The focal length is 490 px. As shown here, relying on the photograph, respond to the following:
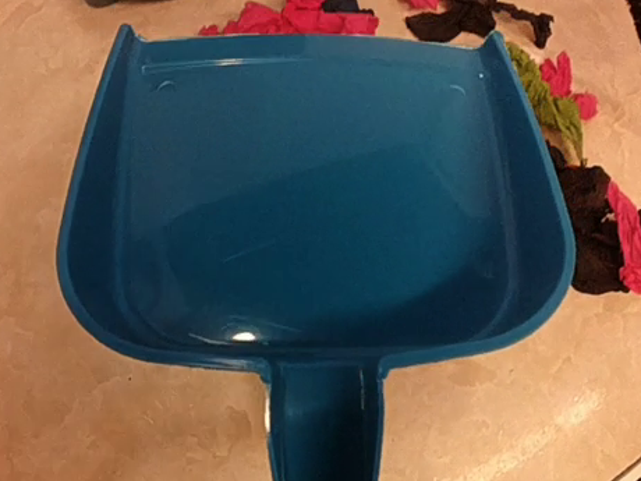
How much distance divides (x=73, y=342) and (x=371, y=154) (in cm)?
22.0

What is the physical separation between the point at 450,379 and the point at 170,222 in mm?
198

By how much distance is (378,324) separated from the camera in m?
0.12

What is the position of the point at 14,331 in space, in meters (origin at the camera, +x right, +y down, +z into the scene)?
(-0.188, 0.053, 0.259)

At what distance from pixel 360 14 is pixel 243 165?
21.9cm

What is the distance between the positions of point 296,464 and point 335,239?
0.194 ft

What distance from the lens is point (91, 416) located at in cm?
24.7

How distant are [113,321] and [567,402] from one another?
0.27 metres

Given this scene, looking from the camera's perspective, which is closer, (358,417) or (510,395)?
(358,417)

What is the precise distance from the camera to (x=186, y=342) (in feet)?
0.38

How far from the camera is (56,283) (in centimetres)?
27.0

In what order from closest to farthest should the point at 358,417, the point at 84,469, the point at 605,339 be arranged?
the point at 358,417 < the point at 84,469 < the point at 605,339

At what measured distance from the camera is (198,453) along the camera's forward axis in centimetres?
24.5

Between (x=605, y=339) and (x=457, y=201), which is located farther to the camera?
(x=605, y=339)

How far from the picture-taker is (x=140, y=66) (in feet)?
0.45

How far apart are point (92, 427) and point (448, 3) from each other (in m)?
0.38

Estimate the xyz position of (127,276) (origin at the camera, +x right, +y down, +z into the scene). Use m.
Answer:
(-0.049, 0.009, 0.119)

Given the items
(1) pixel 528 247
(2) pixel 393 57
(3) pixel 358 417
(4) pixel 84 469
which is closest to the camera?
(3) pixel 358 417

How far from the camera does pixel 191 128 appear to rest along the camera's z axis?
13.1 centimetres

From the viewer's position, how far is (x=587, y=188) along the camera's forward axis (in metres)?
0.26

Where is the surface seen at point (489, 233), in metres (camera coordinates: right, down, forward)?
(0.045, -0.002, 0.125)

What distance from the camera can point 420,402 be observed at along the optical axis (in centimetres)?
26.0

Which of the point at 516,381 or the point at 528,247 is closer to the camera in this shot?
the point at 528,247
